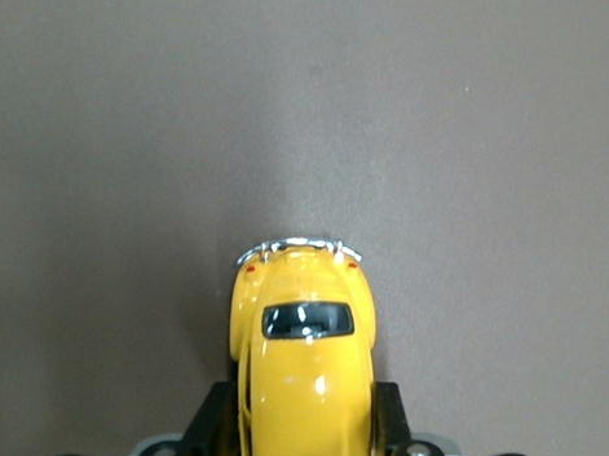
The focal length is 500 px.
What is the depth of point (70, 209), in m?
0.157
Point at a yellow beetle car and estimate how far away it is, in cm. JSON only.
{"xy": [301, 321], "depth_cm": 13.4}
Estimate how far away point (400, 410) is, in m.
0.141
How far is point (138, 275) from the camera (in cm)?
16.0
